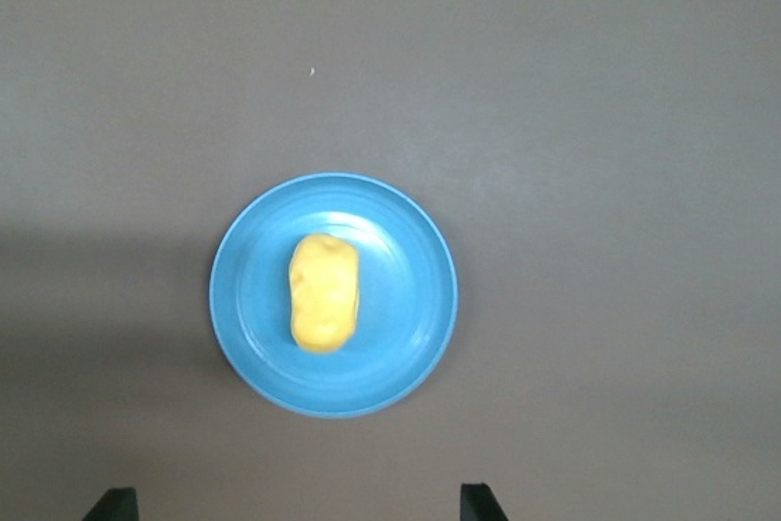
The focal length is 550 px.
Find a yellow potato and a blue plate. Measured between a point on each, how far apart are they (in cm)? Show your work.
Yellow potato: at (324, 259), depth ~ 40.4 cm
Blue plate: at (409, 283), depth ~ 44.7 cm
Offset across the image ~ 7.0 cm
Depth offset = 44.7 - 40.4 = 4.3 cm
Straight-line distance = sqrt(offset across the image**2 + depth offset**2) = sqrt(7.0**2 + 4.3**2) = 8.2 cm
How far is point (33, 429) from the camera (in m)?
0.48
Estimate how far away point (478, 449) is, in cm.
47.8
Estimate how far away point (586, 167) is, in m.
0.44
